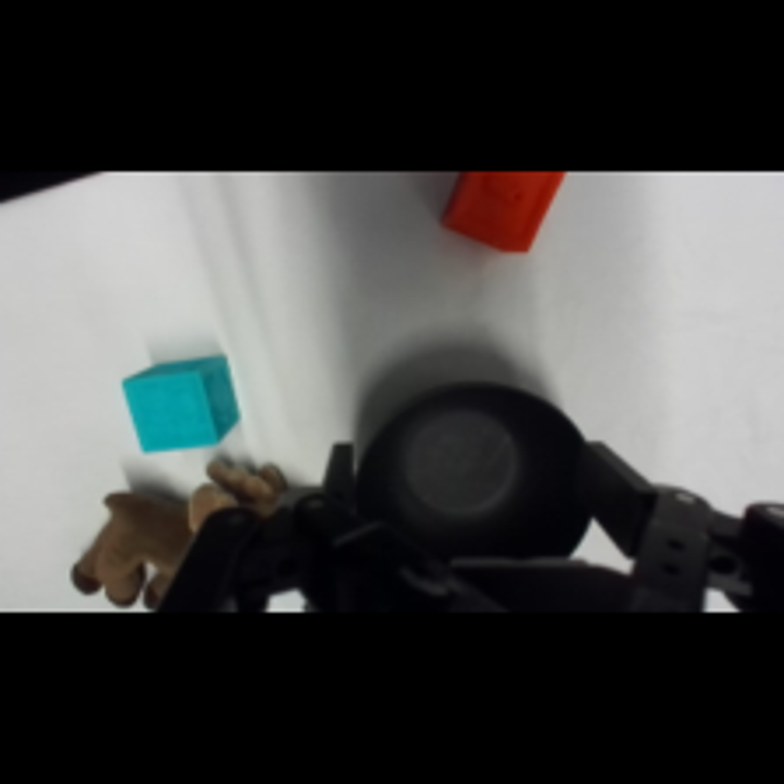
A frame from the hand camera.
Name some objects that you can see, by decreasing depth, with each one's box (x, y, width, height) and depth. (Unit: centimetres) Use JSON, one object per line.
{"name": "brown plush toy", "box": [74, 462, 213, 147], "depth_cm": 33.0}
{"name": "cyan cube", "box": [122, 357, 116, 98], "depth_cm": 29.6}
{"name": "red block", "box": [444, 172, 123, 80], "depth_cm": 26.2}

